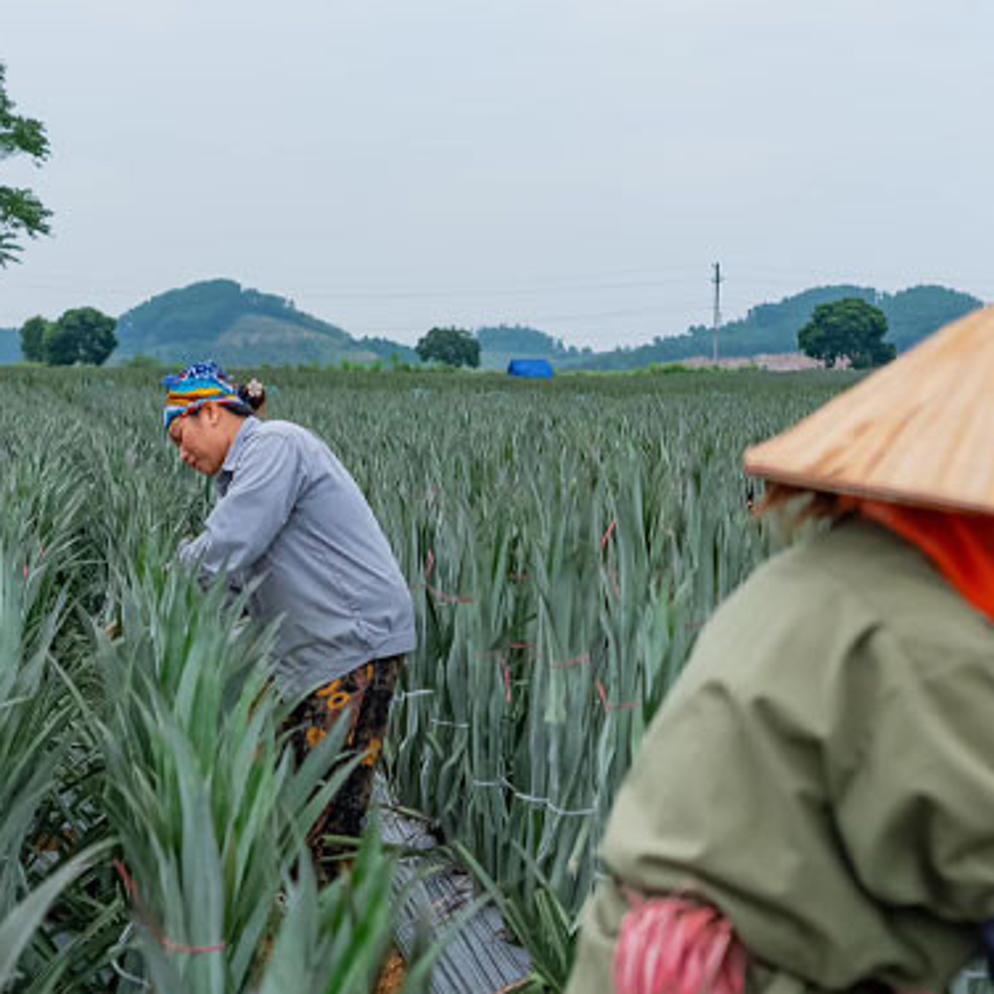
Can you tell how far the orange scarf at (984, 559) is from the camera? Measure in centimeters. 133.4 cm
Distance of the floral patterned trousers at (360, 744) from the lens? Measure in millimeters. 3556 mm
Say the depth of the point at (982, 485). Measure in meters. 1.243 m
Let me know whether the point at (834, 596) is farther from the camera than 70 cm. yes
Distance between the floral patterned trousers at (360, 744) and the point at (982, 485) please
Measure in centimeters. 245.0 cm
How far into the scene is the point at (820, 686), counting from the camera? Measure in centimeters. 128.7 cm
